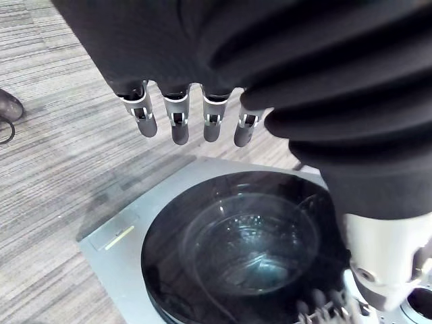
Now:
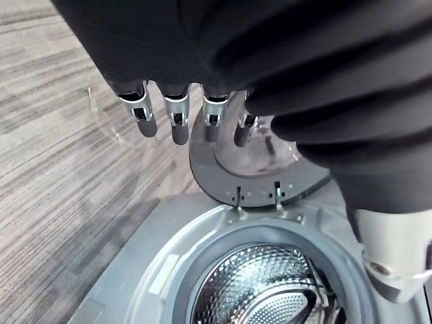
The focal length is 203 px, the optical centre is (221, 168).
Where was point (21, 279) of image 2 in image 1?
[88, 178]
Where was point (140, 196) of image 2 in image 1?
[180, 150]
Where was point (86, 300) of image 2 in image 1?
[125, 210]
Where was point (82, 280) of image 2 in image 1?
[125, 196]
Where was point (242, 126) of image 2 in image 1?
on the gripper
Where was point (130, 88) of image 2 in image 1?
on the gripper
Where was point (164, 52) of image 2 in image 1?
on the gripper
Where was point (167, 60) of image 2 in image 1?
on the gripper
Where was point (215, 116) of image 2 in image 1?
on the gripper
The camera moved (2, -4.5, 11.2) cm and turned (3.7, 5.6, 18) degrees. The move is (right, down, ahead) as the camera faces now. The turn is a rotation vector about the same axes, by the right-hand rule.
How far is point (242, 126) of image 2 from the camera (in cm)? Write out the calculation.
In image 1: it moves with the camera, so can't triangulate
Estimated depth ≈ 19.0 cm
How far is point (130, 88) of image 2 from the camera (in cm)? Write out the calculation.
In image 1: it moves with the camera, so can't triangulate
Estimated depth ≈ 10.6 cm
